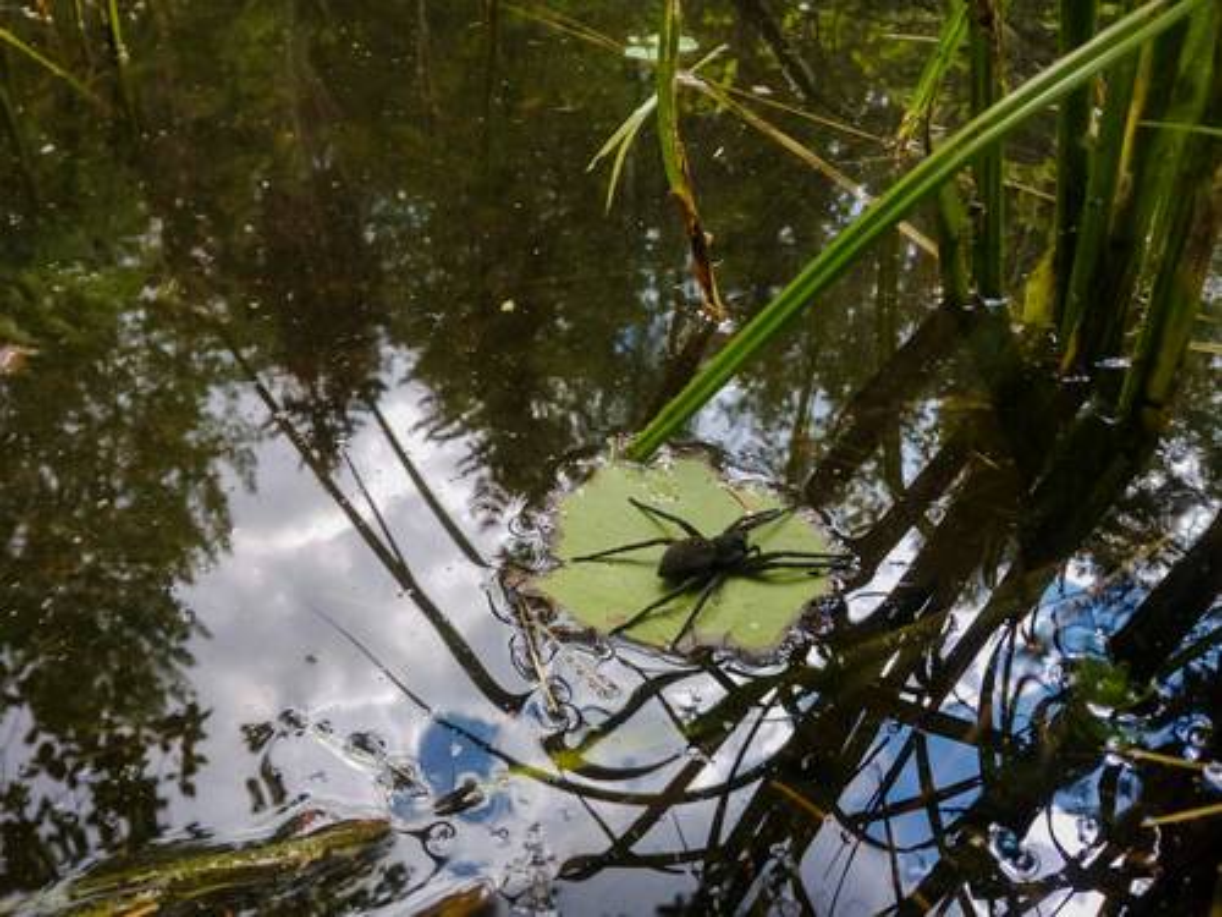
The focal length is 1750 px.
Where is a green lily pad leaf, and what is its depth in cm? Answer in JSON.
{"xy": [639, 568], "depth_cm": 41.6}
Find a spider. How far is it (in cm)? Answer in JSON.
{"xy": [712, 561], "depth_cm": 40.7}
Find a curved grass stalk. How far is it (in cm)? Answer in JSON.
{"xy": [802, 155], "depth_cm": 59.2}
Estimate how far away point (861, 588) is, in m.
0.42
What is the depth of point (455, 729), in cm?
38.4
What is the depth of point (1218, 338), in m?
0.52
